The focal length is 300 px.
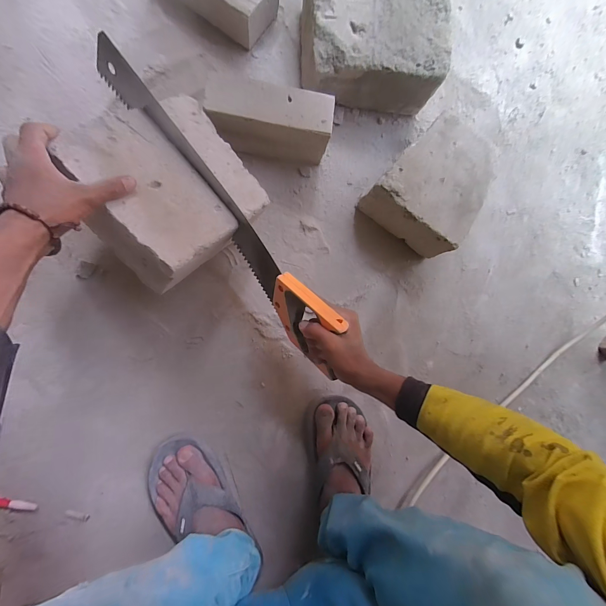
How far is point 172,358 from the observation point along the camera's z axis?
1.677 ft

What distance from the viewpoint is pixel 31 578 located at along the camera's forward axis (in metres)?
0.450

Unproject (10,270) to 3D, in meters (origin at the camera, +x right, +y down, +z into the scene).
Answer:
(-0.242, -0.027, 0.250)

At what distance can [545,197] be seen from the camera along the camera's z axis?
2.067 ft

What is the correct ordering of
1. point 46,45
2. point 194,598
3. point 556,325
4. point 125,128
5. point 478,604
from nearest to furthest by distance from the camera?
point 478,604
point 194,598
point 125,128
point 46,45
point 556,325

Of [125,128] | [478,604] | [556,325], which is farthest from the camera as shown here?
[556,325]

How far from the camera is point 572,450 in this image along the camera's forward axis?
29.3 cm

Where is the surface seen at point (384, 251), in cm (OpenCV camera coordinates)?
(15.4, -9.7, 57.1)

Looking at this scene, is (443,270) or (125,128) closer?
(125,128)

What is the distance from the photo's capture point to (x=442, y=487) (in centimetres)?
57.8

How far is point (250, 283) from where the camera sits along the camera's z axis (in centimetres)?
53.2

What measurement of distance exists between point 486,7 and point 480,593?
0.952 metres

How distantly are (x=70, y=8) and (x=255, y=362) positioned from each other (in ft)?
2.237

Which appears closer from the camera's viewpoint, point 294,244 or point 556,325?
point 294,244

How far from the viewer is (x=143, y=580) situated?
0.233 meters

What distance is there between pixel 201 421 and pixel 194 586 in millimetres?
267

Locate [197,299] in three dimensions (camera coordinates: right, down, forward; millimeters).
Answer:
(-180, -6, 515)

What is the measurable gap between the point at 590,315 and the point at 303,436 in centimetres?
63.6

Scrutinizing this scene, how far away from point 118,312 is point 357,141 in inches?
20.73

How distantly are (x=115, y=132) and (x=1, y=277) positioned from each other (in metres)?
0.224

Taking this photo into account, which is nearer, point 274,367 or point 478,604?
point 478,604

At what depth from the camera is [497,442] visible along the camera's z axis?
308 mm

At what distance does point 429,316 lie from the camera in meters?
0.584
